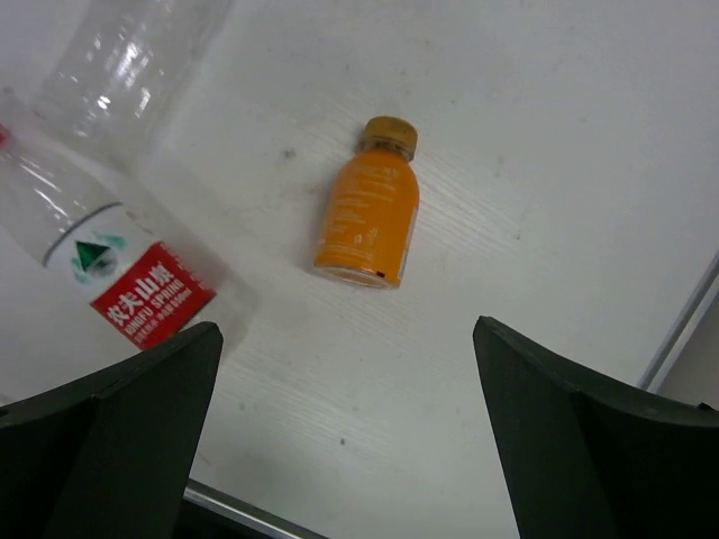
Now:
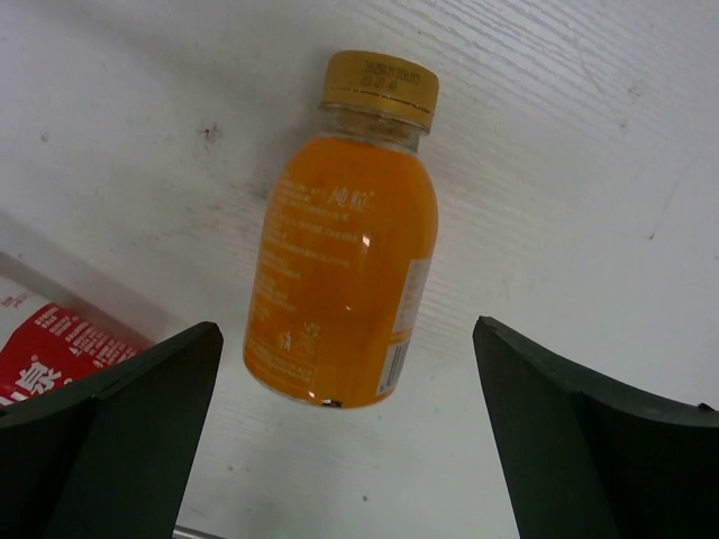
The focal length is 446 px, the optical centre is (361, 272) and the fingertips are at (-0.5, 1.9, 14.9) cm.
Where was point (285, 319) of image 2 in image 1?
[359, 228]
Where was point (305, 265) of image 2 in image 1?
[371, 200]
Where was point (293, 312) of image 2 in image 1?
[364, 224]
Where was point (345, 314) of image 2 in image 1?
[389, 225]
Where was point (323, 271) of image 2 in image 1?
[380, 203]
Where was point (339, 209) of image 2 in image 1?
[388, 175]
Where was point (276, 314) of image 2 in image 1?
[353, 226]
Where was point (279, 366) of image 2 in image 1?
[352, 252]
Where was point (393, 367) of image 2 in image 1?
[403, 264]
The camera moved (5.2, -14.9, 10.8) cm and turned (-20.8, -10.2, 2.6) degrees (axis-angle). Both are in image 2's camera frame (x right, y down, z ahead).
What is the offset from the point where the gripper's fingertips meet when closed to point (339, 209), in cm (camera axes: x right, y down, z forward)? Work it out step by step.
Same point in image 1: (388, 175)
Lens distortion: small
With the camera's turn undone = (388, 175) rotated by (20.8, 10.2, -2.6) degrees = (472, -29)
Shift in y = -29 - 209 = -238 px
Pixels from centre = -29 - 272 = -301 px
Depth = (focal length * move down - pixels from centre * move ahead) / shift = (446 * (-14.9) - (-301) * 10.8) / (-238) = (-6645.4 - (-3250.8)) / (-238) = -3394.6 / (-238) = 14.3 cm
Right of the camera = (x - centre x) * depth / focal length = (339 - 361) * 14.3 / 446 = -0.7 cm
Down from the camera = (y - centre y) * depth / focal length = (209 - 272) * 14.3 / 446 = -2.0 cm
Offset = (right, down, depth) - fingertips = (-0.7, -2.0, 14.3) - (-0.5, 1.9, 14.9) = (-0.2, -3.9, -0.6) cm
Between the fingers? no
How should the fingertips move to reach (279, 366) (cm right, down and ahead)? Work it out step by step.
Same point in image 1: (352, 252)
Lens distortion: small
With the camera's turn undone = (352, 252) rotated by (20.8, 10.2, -2.6) degrees = (431, 76)
Shift in y = 76 - 366 = -290 px
Pixels from centre = 76 - 272 = -196 px
Depth = (focal length * move down - pixels from centre * move ahead) / shift = (446 * (-14.9) - (-196) * 10.8) / (-290) = (-6645.4 - (-2116.8)) / (-290) = -4528.6 / (-290) = 15.6 cm
Right of the camera = (x - centre x) * depth / focal length = (279 - 361) * 15.6 / 446 = -2.9 cm
Down from the camera = (y - centre y) * depth / focal length = (366 - 272) * 15.6 / 446 = 3.3 cm
Offset = (right, down, depth) - fingertips = (-2.9, 3.3, 15.6) - (-0.5, 1.9, 14.9) = (-2.4, 1.4, 0.7) cm
Between the fingers? maybe
